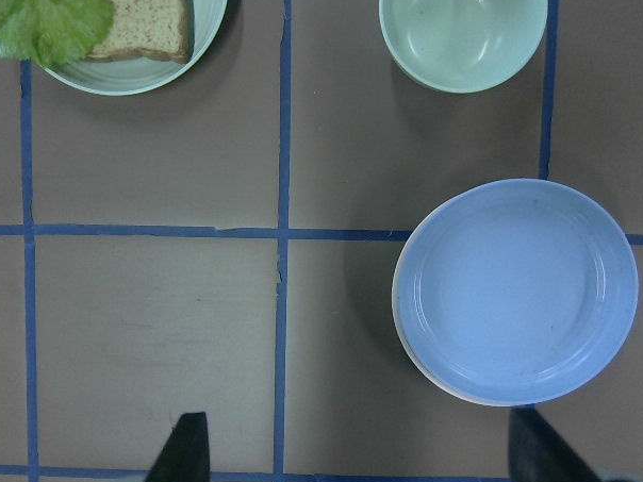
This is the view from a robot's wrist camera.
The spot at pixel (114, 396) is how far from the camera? Depth: 0.474 meters.
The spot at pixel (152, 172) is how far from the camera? Depth: 0.460 meters.
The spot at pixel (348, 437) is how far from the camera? Depth: 0.477 meters.
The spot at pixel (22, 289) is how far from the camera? Depth: 0.467 meters.
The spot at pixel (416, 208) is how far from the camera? Depth: 0.463 meters.
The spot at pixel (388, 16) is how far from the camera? Depth: 0.421 meters.
